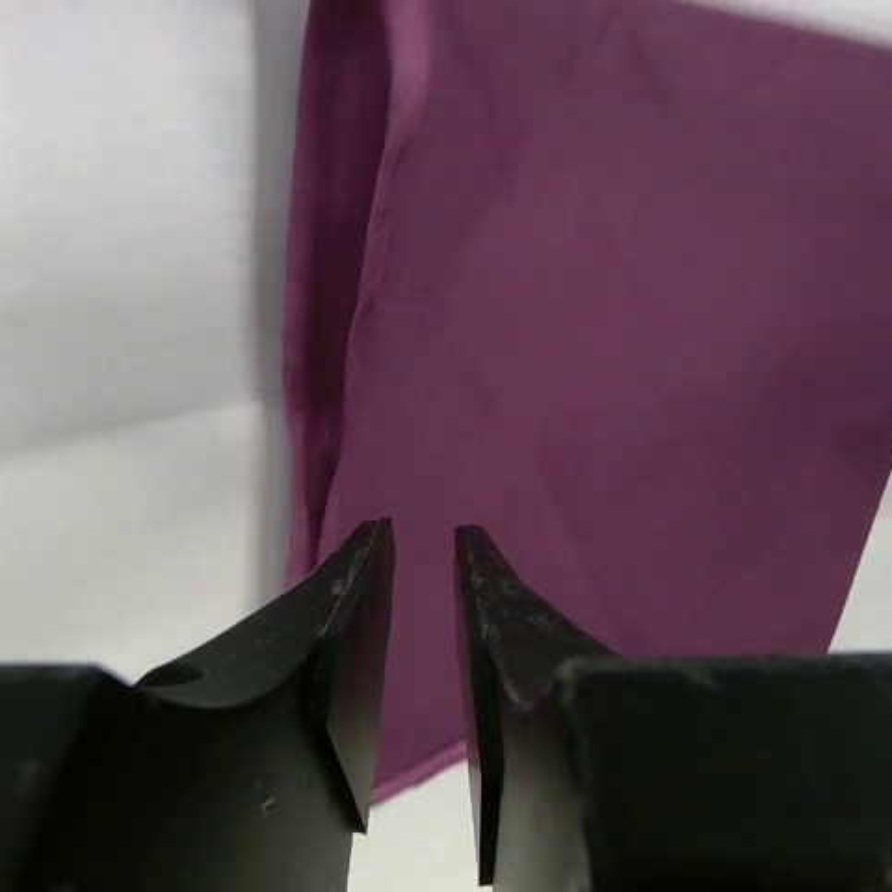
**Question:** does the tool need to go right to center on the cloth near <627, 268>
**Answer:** yes

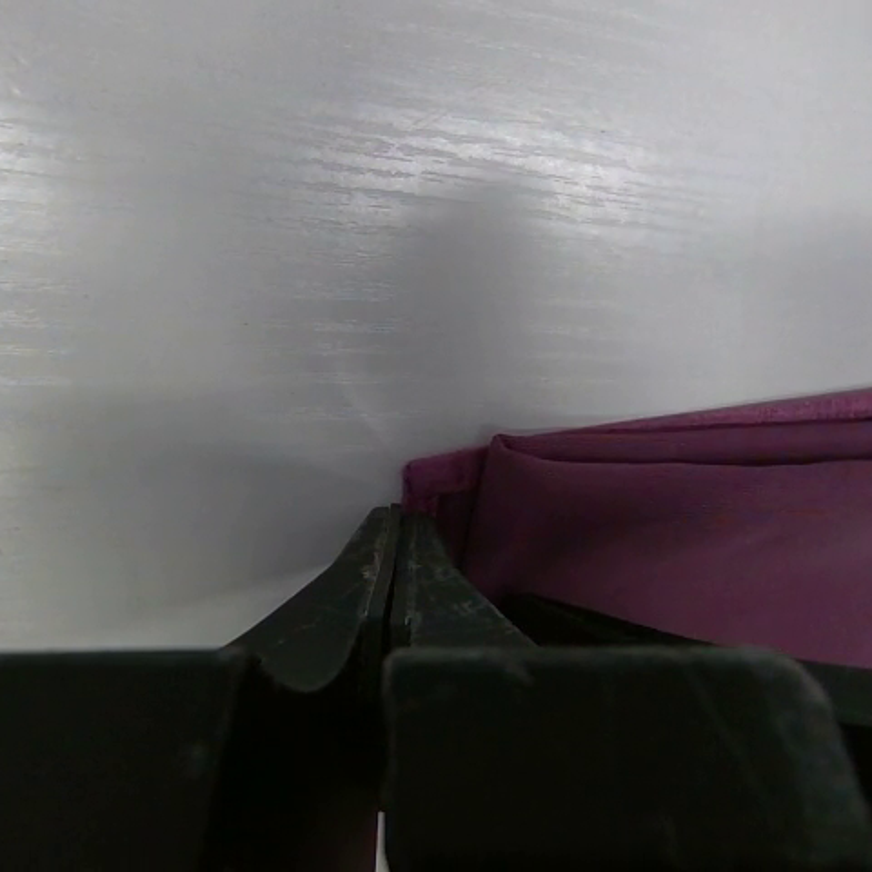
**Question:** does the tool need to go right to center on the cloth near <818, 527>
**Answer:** yes

